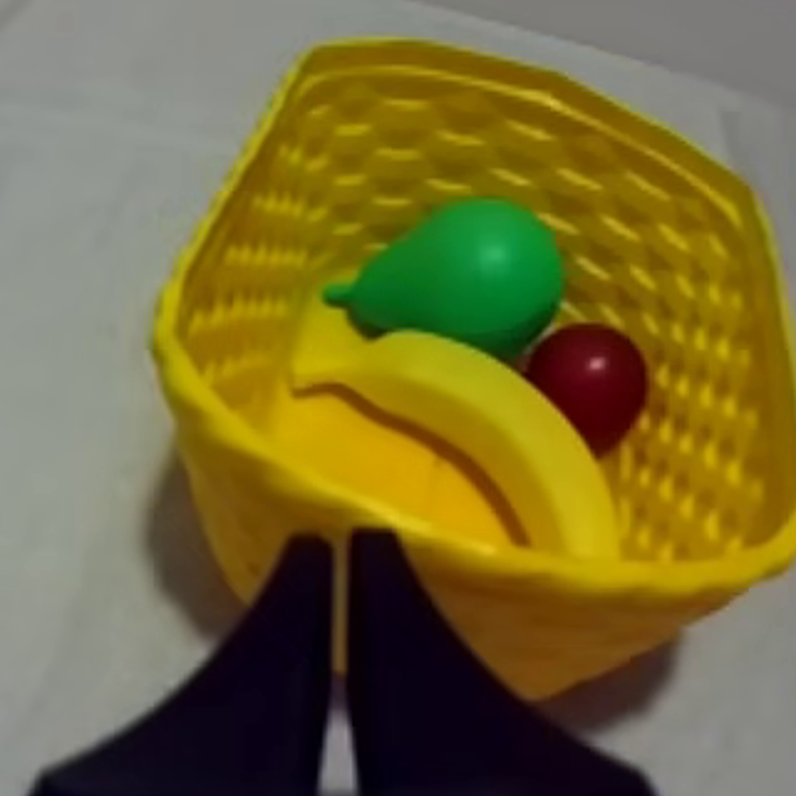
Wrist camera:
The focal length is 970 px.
[request] From this vantage point, how far off is the yellow basket?
[reply] ~36.7 cm
[request] Do you know how wide the pear is?
[reply] ~7.2 cm
[request] Please tell me the depth of the pear as seen from the camera.
[reply] ~35.0 cm
[request] Find the distance between the banana and the camera.
[reply] ~34.4 cm
